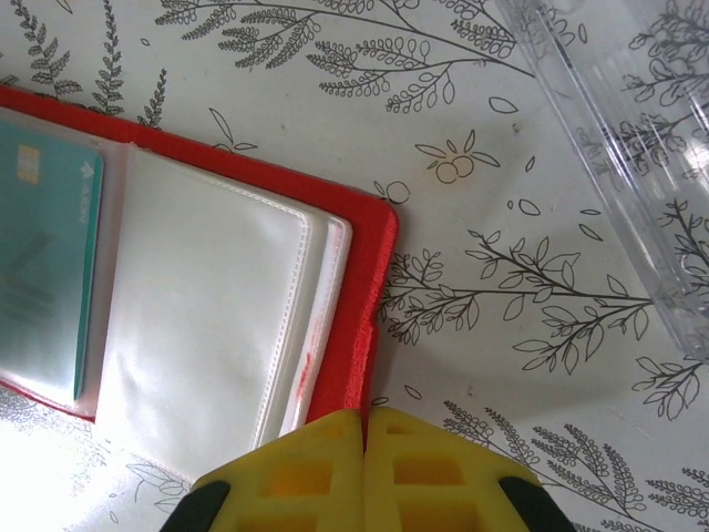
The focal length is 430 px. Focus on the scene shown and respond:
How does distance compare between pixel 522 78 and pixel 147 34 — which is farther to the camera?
pixel 147 34

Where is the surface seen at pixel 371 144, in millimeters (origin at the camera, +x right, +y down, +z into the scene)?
(3, -30, 108)

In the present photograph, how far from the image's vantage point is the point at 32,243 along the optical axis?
0.137m

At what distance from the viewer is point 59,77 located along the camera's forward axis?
0.446 feet

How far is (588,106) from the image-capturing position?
0.091 metres

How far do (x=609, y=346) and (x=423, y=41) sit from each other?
0.082m

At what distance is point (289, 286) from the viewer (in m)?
0.114

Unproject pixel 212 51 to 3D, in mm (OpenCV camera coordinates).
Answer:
(-40, -58, 117)

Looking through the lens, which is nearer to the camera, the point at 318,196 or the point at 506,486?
the point at 506,486

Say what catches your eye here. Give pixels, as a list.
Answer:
- clear rack (620, 133)

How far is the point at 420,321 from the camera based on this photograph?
0.111m

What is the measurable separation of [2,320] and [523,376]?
0.170 metres

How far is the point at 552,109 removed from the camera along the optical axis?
0.093m

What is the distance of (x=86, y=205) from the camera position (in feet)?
0.422

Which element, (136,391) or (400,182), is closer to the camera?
(400,182)

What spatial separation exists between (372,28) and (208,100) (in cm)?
5.0

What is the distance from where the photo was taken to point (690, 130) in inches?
3.37

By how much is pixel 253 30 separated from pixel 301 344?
0.084 m
